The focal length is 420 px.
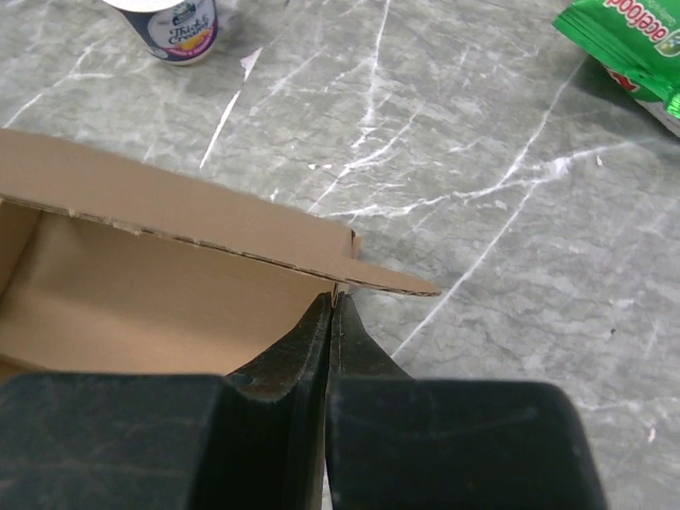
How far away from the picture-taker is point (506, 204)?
11.33 inches

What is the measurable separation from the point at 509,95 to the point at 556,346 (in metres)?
0.181

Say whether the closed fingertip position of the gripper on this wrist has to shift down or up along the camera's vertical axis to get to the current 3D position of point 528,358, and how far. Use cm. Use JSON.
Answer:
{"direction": "down", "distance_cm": 5.0}

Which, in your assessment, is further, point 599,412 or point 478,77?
point 478,77

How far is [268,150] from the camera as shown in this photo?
0.930 ft

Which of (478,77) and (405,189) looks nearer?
(405,189)

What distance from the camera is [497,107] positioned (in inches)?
11.90

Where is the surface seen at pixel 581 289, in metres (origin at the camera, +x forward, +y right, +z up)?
(0.280, 0.158, -0.025)

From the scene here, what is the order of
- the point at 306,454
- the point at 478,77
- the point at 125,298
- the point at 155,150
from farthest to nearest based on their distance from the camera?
the point at 478,77 > the point at 155,150 > the point at 125,298 > the point at 306,454

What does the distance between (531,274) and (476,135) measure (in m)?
0.105

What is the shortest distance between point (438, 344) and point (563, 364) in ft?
0.274

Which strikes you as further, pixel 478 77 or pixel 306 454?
pixel 478 77

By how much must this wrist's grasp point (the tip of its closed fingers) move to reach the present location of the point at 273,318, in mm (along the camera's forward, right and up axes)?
(107, -40, -22)

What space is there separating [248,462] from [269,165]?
0.835ft

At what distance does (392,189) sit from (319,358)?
20.9cm

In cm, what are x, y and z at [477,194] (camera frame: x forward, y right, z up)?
(28.8, 8.9, 4.0)

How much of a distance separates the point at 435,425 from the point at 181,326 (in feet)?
0.815

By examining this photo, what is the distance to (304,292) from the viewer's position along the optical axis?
0.260 meters

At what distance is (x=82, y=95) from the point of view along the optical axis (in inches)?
11.11

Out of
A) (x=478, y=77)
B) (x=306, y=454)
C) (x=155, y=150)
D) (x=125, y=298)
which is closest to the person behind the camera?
(x=306, y=454)

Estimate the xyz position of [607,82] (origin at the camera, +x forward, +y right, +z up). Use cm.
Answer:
(31.3, 19.6, 12.9)

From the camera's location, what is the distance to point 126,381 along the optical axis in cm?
3.4

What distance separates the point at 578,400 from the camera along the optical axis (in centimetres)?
26.5

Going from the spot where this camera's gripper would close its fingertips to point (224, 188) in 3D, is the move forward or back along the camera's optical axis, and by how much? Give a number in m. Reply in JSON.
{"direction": "forward", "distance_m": 0.114}

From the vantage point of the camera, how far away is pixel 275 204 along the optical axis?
0.268 meters

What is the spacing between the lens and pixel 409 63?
304 mm

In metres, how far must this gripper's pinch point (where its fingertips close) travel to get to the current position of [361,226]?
0.133
